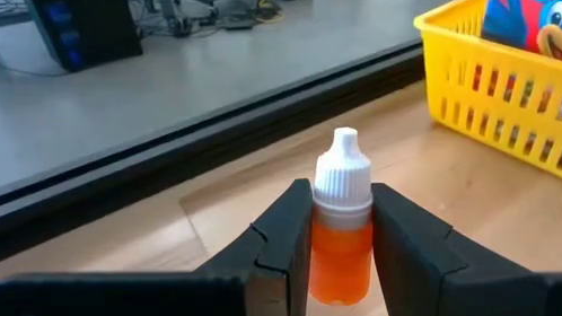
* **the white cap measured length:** 0.026 meters.
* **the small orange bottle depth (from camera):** 0.097 meters.
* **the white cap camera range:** 0.090 meters.
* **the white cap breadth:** 0.014 meters.
